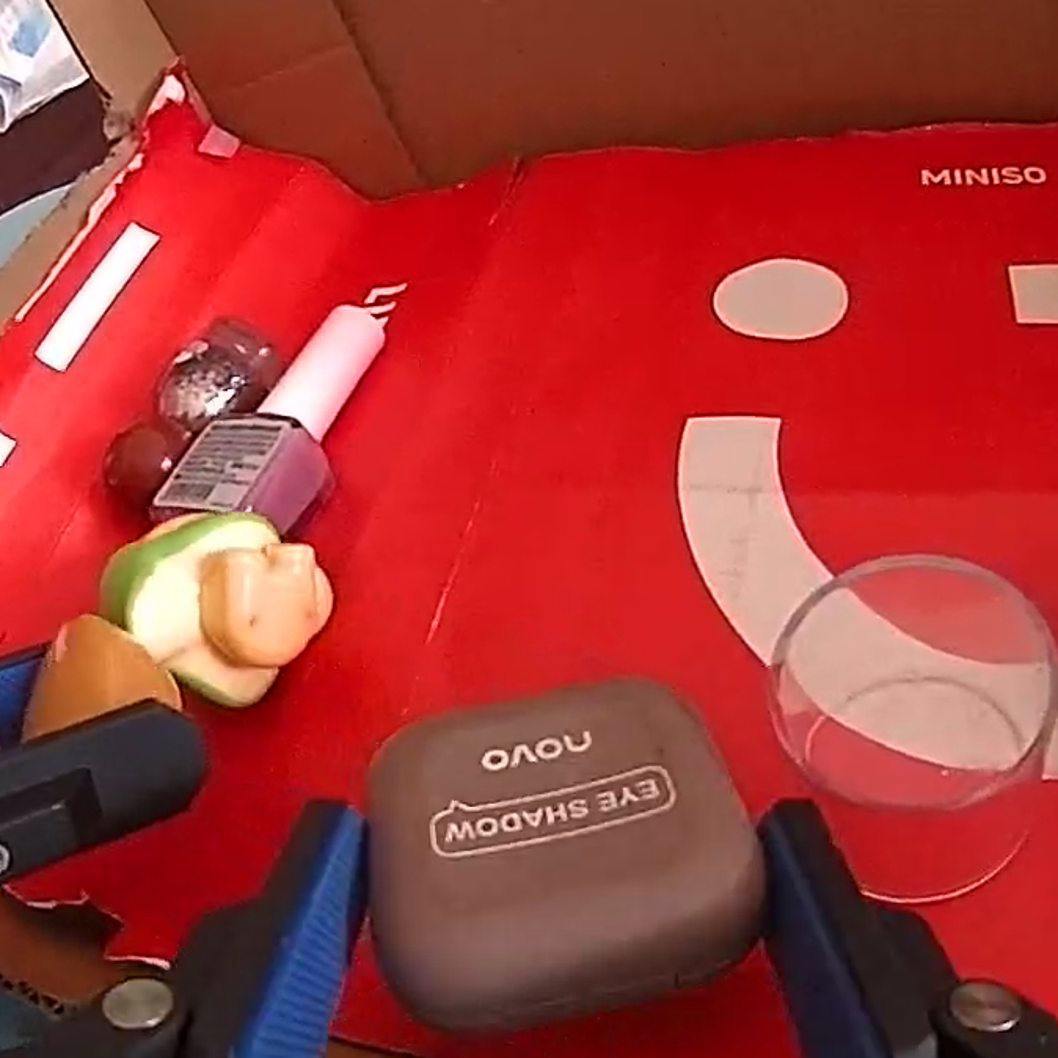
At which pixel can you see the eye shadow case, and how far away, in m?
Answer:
(565, 843), 0.111 metres
